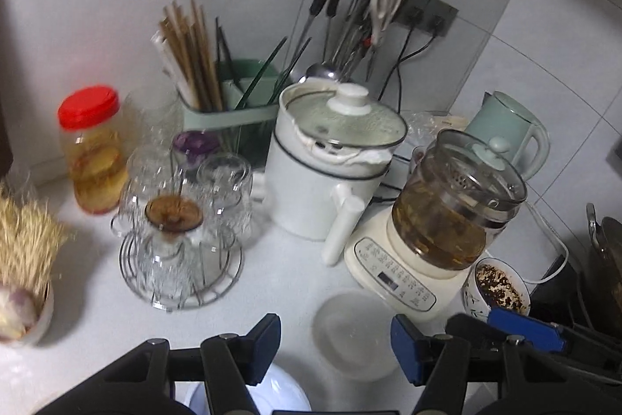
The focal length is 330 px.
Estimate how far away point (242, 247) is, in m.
0.448
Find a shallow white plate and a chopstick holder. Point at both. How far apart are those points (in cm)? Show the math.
Shallow white plate: pixel (355, 336), depth ≈ 41.0 cm
Chopstick holder: pixel (224, 102), depth ≈ 42.6 cm
Difference across the image ≈ 37.2 cm
Depth difference = 42.6 - 41.0 = 1.6 cm
Total distance = √(difference across the image² + depth difference²) = √(37.2² + 1.6²) = 37.2 cm
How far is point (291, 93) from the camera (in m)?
0.420
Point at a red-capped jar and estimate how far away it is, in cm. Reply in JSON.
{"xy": [95, 150], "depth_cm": 34.0}
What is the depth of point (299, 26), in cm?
47.1
